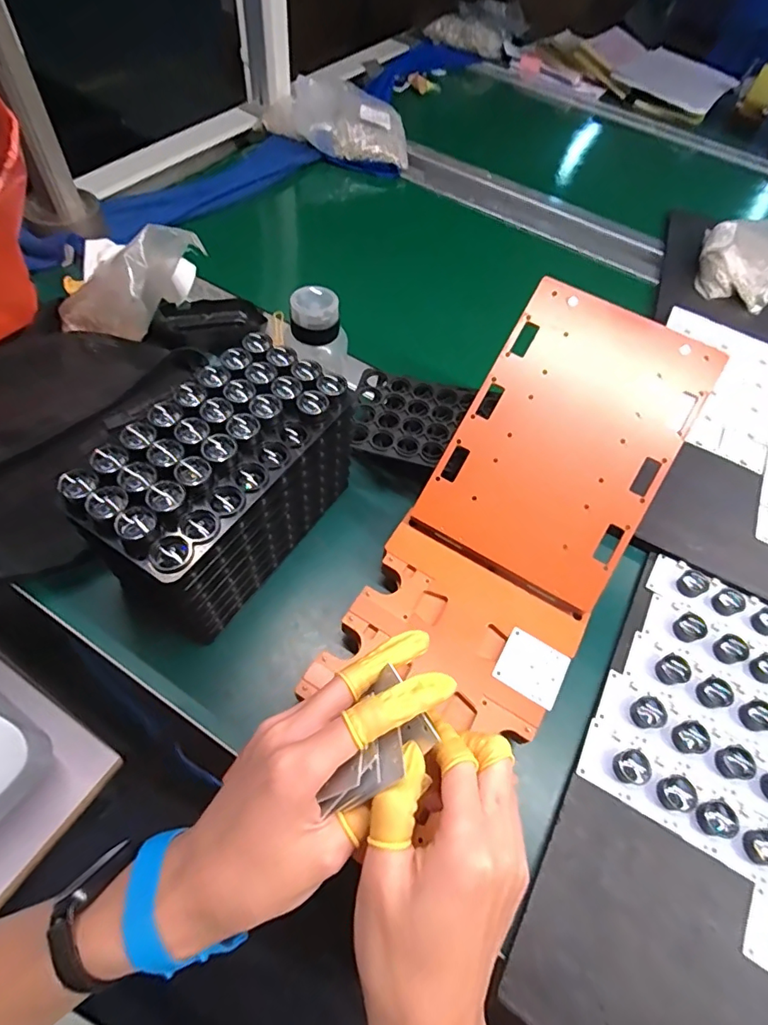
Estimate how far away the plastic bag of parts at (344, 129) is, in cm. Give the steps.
Endpoints: (268, 107), (408, 167)
Physical size ≈ 25.8 cm
Apparent size = sqrt((408 - 268)^2 + (167 - 107)^2) = 152 px
Focal length ≈ 490 px
Distance = focal length * physical size / apparent size = 490 * 25.8 / 152 = 83.2 cm
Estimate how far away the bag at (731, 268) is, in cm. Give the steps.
Endpoints: (751, 221), (751, 314)
Physical size ≈ 13.2 cm
Apparent size = 314 - 221 = 93 px
Distance = focal length * physical size / apparent size = 490 * 13.2 / 93 = 69.5 cm
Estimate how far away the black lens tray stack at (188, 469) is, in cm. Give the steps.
Endpoints: (315, 364), (122, 585)
Physical size ≈ 22.5 cm
Apparent size = sqrt((315 - 122)^2 + (585 - 364)^2) = 293 px
Distance = focal length * physical size / apparent size = 490 * 22.5 / 293 = 37.6 cm
